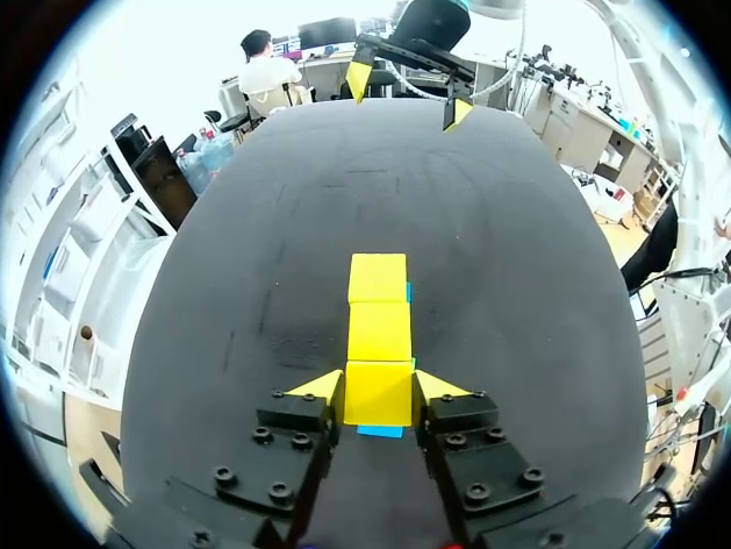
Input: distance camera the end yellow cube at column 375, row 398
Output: ~9.7 cm
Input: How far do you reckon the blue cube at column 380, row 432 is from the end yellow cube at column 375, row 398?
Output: ~6.7 cm
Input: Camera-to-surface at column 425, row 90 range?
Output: ~204.0 cm
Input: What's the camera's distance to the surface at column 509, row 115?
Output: ~46.7 cm
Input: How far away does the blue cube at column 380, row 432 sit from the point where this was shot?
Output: ~14.0 cm
